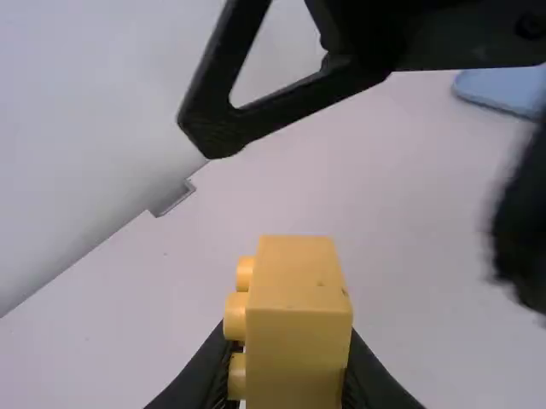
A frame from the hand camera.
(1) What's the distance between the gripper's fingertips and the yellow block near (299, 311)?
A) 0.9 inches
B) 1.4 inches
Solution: B
